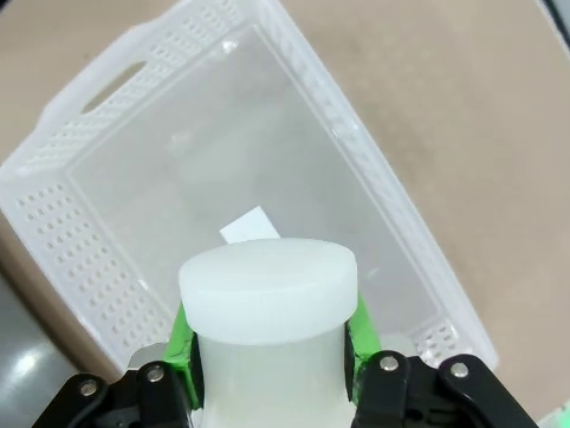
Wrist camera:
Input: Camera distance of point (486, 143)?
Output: 0.285 meters
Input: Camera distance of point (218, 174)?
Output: 0.299 meters
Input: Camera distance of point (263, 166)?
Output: 0.296 meters
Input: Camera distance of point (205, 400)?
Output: 0.121 meters
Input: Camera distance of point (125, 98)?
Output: 0.267 meters
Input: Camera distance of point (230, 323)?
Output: 0.113 meters
